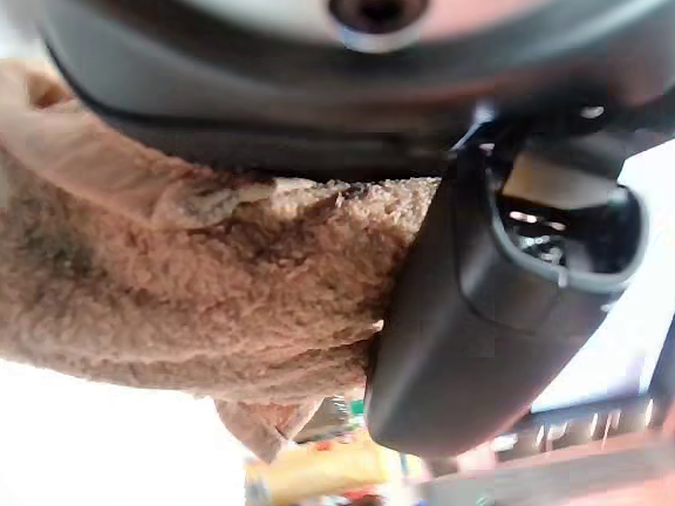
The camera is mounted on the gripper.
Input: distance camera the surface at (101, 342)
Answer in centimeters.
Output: 7.8 centimeters from the camera.
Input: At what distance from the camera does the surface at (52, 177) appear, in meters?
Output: I'd say 0.081 meters.
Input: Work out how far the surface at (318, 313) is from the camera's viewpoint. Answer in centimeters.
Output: Approximately 7.2 centimeters.
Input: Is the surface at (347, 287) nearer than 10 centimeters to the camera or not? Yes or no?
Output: Yes
